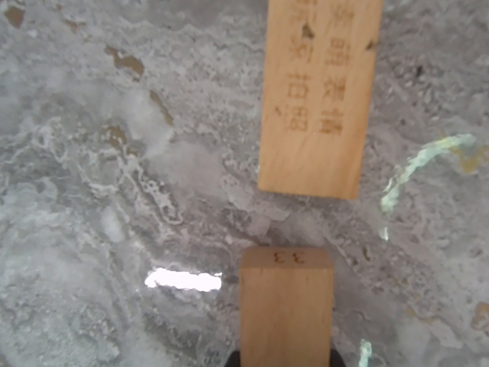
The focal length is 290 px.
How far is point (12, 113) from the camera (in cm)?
8.7
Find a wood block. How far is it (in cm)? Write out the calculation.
Pixel: (285, 276)
Edges: (241, 357), (329, 357)
Size in the image = 329 - 241 = 88 px
Real size ~ 2.4 cm
Depth = focal length * real size / size in the image = 290 * 2.4 / 88 = 7.9 cm
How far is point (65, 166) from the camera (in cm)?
8.9
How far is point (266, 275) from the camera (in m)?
0.077
